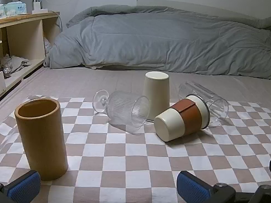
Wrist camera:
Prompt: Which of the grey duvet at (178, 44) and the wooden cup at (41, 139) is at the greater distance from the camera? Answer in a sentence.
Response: As for the grey duvet at (178, 44) and the wooden cup at (41, 139), the farther away is the grey duvet.

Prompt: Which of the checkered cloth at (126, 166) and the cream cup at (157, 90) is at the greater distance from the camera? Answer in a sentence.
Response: As for the checkered cloth at (126, 166) and the cream cup at (157, 90), the farther away is the cream cup.

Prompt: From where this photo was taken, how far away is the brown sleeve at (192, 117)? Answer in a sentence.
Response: From where the picture was taken, the brown sleeve at (192, 117) is about 0.380 m away.

